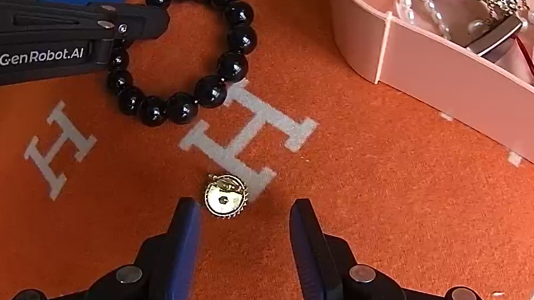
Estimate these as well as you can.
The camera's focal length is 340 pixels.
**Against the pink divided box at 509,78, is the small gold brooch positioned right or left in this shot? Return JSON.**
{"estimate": "left"}

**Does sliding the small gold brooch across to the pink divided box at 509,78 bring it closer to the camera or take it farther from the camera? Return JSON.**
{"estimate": "closer"}

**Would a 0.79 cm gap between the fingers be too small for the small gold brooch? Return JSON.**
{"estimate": true}

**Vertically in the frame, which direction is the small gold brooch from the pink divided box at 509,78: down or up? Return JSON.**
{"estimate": "down"}

